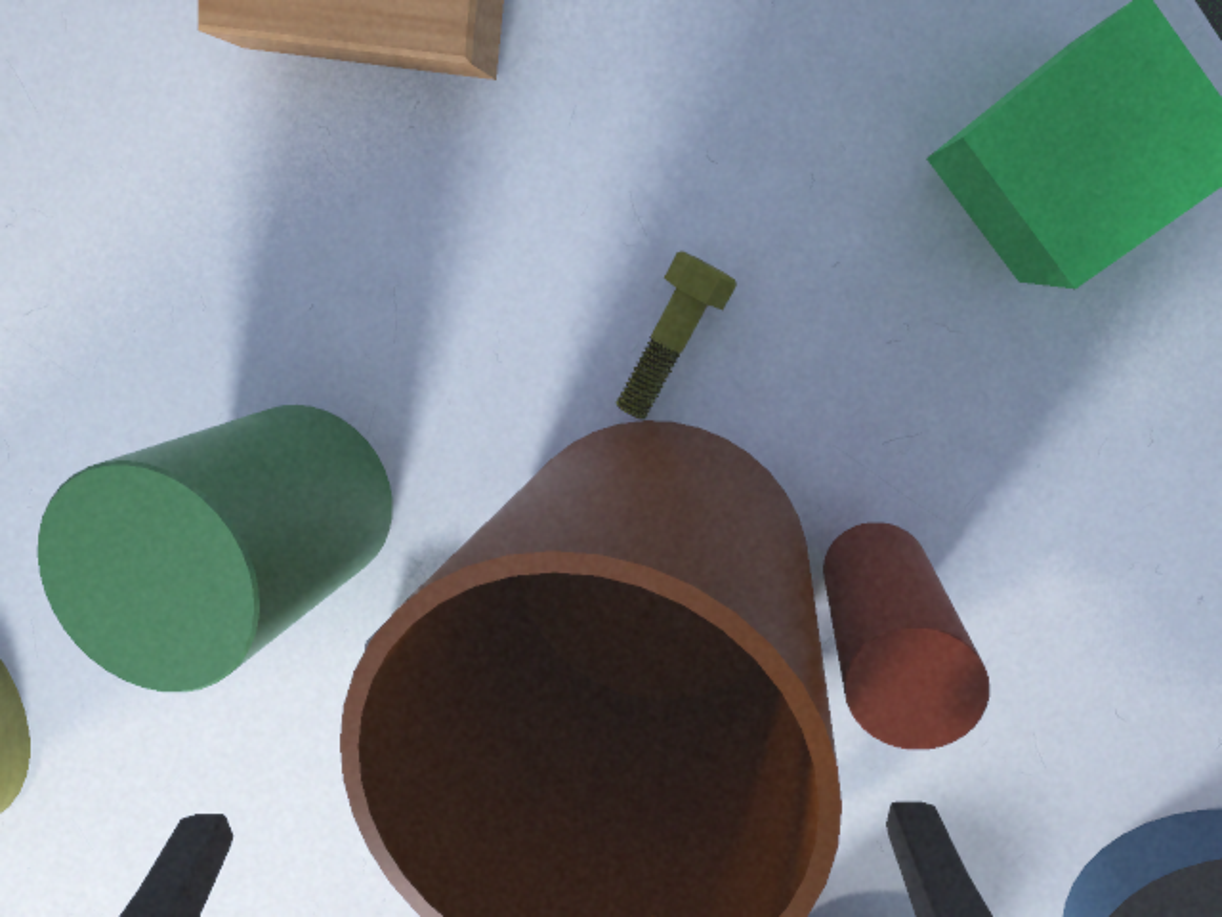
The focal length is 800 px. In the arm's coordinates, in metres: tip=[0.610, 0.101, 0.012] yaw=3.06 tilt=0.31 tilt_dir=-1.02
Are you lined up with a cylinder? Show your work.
Cylinder: pixel (900, 640)
Where the gripper would land: (629, 626)
Offset right in the picture ~ 0.054 m
Offset up in the picture ~ 0.024 m
Picture right, in the arm's axes = (cos(yaw), sin(yaw)) = (cos(3.06), sin(3.06)) = (-0.997, 0.082)
Picture up, in the arm's axes = (-sin(yaw), cos(yaw)) = (-0.082, -0.997)
Move = offset right * picture right + offset up * picture up = 0.054 * (-0.997, 0.082) + 0.024 * (-0.082, -0.997) = (-0.056, -0.019) m
New position = tip + move = (0.610, 0.101) + (-0.056, -0.019) = (0.554, 0.082) m
Length of the move = sqrt((-0.056)**2 + (-0.019)**2) = 0.059 m
Lined up (within 0.02 m)? 0.059 >= 0.02, so no
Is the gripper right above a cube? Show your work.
Cube: pixel (1091, 151)
Where the gripper would land: (629, 626)
Offset right in the picture ~ 0.081 m
Offset up in the picture ~ 0.102 m
Picture right, in the arm's axes = (cos(yaw), sin(yaw)) = (cos(3.06), sin(3.06)) = (-0.997, 0.082)
Picture up, in the arm's axes = (-sin(yaw), cos(yaw)) = (-0.082, -0.997)
Move = offset right * picture right + offset up * picture up = 0.081 * (-0.997, 0.082) + 0.102 * (-0.082, -0.997) = (-0.089, -0.095) m
New position = tip + move = (0.610, 0.101) + (-0.089, -0.095) = (0.521, 0.006) m
Length of the move = sqrt((-0.089)**2 + (-0.095)**2) = 0.130 m
Lined up (within 0.02 m)? 0.130 >= 0.02, so no
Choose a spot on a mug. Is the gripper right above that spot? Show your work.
Mug: pixel (606, 700)
Where the gripper would land: (629, 626)
Offset right in the picture ~ -0.006 m
Offset up in the picture ~ -0.018 m
Picture right, in the arm's axes = (cos(yaw), sin(yaw)) = (cos(3.06), sin(3.06)) = (-0.997, 0.082)
Picture up, in the arm's axes = (-sin(yaw), cos(yaw)) = (-0.082, -0.997)
Move = offset right * picture right + offset up * picture up = -0.006 * (-0.997, 0.082) + (-0.018) * (-0.082, -0.997) = (0.007, 0.017) m
New position = tip + move = (0.610, 0.101) + (0.007, 0.017) = (0.617, 0.118) m
Length of the move = sqrt(0.007**2 + 0.017**2) = 0.018 m
Lined up (within 0.02 m)? 0.018 < 0.02, so yes
